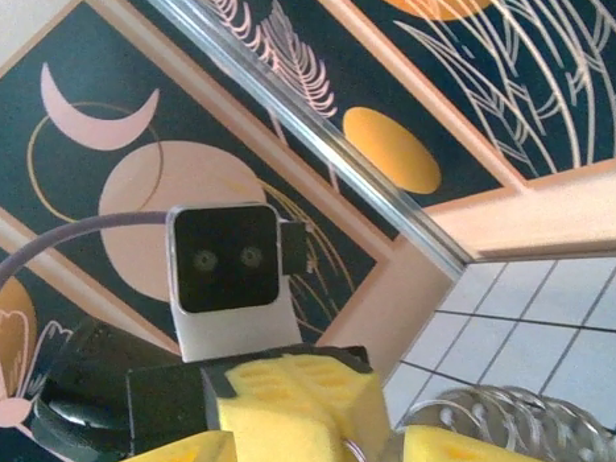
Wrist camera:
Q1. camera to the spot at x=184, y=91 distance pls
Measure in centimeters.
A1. 82.1 cm

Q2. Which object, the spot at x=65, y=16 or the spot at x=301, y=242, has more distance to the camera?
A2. the spot at x=65, y=16

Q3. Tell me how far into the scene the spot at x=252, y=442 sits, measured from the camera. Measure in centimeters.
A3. 13.4 cm

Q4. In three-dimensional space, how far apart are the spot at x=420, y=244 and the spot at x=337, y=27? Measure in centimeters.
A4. 40.9 cm

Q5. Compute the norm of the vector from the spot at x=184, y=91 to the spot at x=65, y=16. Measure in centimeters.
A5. 19.6 cm

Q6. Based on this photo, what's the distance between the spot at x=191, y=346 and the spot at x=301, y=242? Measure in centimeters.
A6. 6.4 cm

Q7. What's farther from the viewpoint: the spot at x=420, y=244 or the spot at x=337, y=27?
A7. the spot at x=420, y=244

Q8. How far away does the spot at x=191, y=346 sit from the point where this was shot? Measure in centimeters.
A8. 20.2 cm

